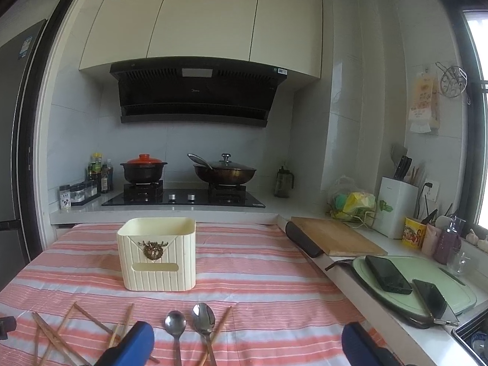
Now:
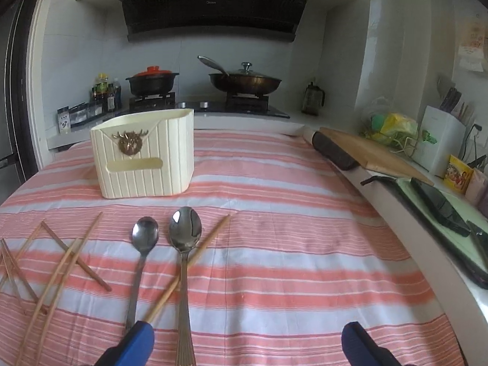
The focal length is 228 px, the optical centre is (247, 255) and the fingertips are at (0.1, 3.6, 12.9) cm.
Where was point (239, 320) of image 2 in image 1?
out of view
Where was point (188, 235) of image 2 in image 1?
[207, 323]
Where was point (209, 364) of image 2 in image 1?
out of view
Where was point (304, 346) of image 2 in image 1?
out of view
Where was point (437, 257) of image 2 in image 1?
[382, 316]
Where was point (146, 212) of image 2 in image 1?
[168, 305]
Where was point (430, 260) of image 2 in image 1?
[379, 320]
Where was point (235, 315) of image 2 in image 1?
out of view
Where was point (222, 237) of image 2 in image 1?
[229, 323]
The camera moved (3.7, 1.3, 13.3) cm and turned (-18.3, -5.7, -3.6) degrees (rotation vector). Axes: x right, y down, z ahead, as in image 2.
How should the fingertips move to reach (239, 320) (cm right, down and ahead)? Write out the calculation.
In image 1: out of view, so can't triangulate
Depth: about 19.9 cm
Right of the camera: about -0.7 cm
Down from the camera: about 5.9 cm
Offset = (right, down, depth) - fingertips = (-0.7, 5.9, 19.9) - (0.1, 3.6, 12.9) = (-0.8, 2.3, 7.0) cm
Is that point where the fingertips would close? no
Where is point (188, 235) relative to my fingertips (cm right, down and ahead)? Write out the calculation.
In image 1: (207, 323)
Lens distortion: small
With the camera's turn undone = (207, 323) rotated by (18.3, 5.7, 3.6) degrees = (230, 246)
Shift in x = 230 - 188 = 42 px
Pixels from centre = 230 - 247 = -17 px
Depth = (focal length * move right - pixels from centre * move ahead) / shift = (228 * 3.7 - (-17) * 13.3) / 42 = (843.6 - (-226.1)) / 42 = 1069.7 / 42 = 25.5 cm
Right of the camera = (x - centre x) * depth / focal length = (188 - 247) * 25.5 / 228 = -6.6 cm
Down from the camera = (y - centre y) * depth / focal length = (235 - 255) * 25.5 / 228 = -2.2 cm
Offset = (right, down, depth) - fingertips = (-6.6, -2.2, 25.5) - (0.1, 3.6, 12.9) = (-6.7, -5.8, 12.6) cm
Is that point where the fingertips would close? no
